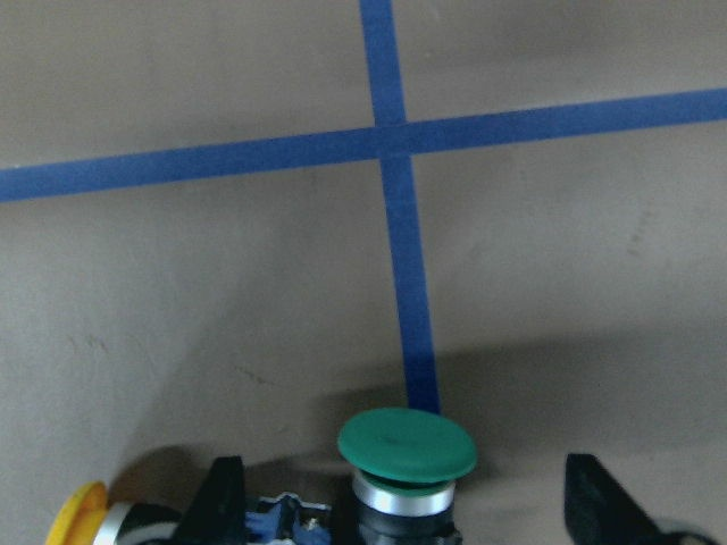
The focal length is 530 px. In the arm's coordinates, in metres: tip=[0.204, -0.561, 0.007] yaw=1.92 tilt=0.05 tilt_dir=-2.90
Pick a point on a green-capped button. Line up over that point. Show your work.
Green-capped button: pixel (407, 445)
Where the gripper would land: (407, 463)
Offset right in the picture ≈ -0.001 m
Offset up in the picture ≈ 0.013 m
Picture right, in the arm's axes = (cos(yaw), sin(yaw)) = (cos(1.92), sin(1.92)) = (-0.342, 0.940)
Picture up, in the arm's axes = (-sin(yaw), cos(yaw)) = (-0.940, -0.342)
Move = offset right · picture right + offset up · picture up = -0.001 · (-0.342, 0.940) + 0.013 · (-0.940, -0.342) = (-0.012, -0.005) m
Goal = tip + move = (0.204, -0.561) + (-0.012, -0.005) = (0.192, -0.566) m
Length of the move = √((-0.012)² + (-0.005)²) = 0.013 m
Lined up before the move (within 0.02 m)? 0.013 < 0.02, so yes
